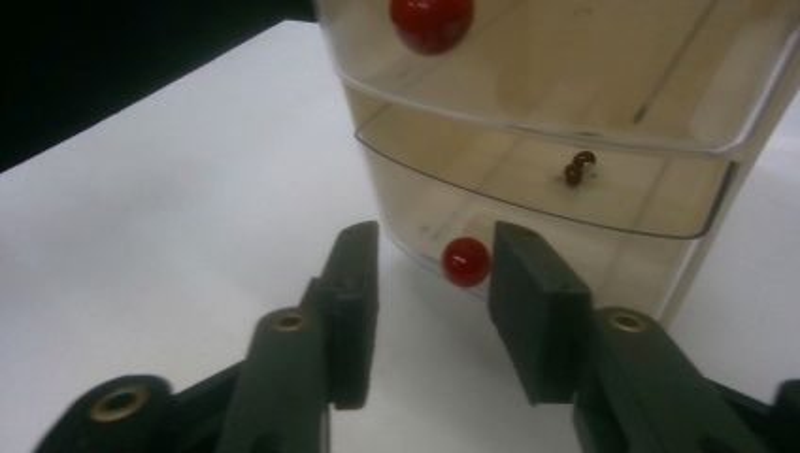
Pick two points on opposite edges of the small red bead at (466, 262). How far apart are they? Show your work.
Actual span: about 1.6 cm
Endpoints: (466, 238), (466, 285)
Span in pixels = 285 - 238 = 47 px
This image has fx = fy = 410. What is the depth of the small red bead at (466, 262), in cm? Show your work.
Depth = focal length * actual span / span in pixels = 410 * 1.6 / 47 = 14.0 cm
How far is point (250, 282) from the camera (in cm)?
23.1
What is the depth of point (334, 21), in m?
0.137
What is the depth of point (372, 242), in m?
0.094
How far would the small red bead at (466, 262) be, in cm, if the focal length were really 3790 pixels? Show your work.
Depth = focal length * actual span / span in pixels = 3790 * 1.6 / 47 = 129.0 cm
